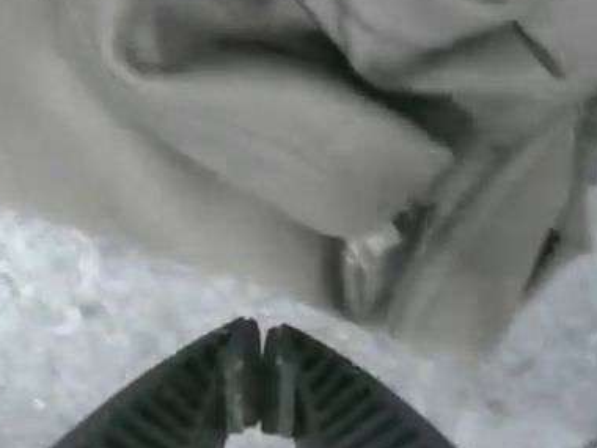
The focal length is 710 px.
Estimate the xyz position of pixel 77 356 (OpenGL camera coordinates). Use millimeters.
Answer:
(-66, -40, -215)

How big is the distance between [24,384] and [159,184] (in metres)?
0.083

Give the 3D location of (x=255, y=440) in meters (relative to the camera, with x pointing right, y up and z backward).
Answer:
(-0.014, -0.070, -0.229)

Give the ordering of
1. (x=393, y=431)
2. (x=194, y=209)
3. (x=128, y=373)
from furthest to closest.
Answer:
(x=128, y=373) > (x=194, y=209) > (x=393, y=431)

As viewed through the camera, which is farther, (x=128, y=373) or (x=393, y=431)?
(x=128, y=373)

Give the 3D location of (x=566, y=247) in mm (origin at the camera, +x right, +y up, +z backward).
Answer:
(75, -7, -198)

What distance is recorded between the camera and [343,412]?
0.108m

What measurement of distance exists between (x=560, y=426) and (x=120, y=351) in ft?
0.460

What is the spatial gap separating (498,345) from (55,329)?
0.132 metres

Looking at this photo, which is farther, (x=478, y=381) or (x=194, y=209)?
(x=478, y=381)

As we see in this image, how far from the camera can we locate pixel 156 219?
192 millimetres

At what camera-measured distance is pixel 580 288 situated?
20.4 cm

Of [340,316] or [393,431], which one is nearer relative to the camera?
[393,431]

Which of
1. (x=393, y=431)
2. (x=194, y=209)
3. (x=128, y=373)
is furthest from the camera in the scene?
(x=128, y=373)

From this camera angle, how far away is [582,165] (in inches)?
7.15

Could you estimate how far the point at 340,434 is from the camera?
0.339ft

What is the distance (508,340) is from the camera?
212 mm

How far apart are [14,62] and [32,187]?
33 millimetres

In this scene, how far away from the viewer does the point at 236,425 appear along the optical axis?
0.121 m

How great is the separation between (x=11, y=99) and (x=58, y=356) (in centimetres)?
7.9

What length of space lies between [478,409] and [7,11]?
0.574 feet

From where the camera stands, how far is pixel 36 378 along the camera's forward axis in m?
0.219

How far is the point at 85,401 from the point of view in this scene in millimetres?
222
